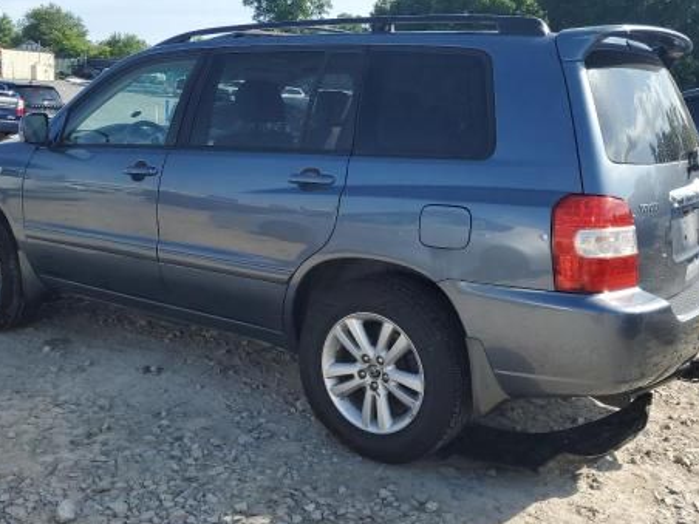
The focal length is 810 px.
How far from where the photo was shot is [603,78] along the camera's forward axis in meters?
3.27

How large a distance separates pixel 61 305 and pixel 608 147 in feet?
12.7

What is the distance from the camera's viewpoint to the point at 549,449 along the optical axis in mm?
3419

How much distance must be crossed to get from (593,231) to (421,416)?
1020 millimetres

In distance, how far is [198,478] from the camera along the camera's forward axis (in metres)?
3.40

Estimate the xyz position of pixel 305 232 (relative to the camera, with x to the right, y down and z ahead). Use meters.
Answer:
(-0.19, -0.13, 3.55)

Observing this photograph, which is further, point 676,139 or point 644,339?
point 676,139

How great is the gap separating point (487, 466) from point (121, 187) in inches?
90.4

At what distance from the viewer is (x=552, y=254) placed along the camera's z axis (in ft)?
9.78

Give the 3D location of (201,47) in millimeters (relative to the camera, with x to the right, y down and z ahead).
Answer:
(-772, -1123, 4203)

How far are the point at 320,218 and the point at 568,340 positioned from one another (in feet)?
3.79

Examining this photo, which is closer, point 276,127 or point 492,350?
point 492,350

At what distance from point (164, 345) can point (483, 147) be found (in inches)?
98.8

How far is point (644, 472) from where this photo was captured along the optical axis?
359 cm

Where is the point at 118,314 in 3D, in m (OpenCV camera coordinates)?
(-1.54, 0.35, 5.40)

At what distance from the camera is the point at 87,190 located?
4.37m

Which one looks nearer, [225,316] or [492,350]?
[492,350]

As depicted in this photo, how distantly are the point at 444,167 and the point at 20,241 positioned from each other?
9.16 ft

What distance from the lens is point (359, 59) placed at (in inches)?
143

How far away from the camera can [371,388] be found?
3490 millimetres

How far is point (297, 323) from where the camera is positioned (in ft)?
12.5
